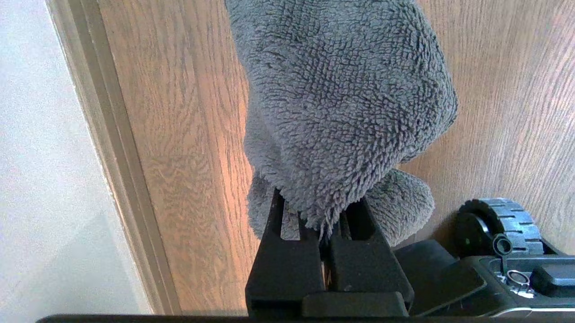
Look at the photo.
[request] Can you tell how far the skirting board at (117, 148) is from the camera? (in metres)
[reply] Depth: 0.459 metres.
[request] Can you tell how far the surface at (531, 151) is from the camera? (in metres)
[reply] Depth: 0.503 metres.
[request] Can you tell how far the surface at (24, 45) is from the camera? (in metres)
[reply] Depth: 0.311 metres.
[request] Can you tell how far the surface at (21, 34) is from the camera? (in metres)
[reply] Depth: 0.308 metres.
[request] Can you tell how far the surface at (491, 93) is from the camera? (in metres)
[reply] Depth: 0.459 metres.
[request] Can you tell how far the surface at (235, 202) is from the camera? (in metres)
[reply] Depth: 0.557 metres.
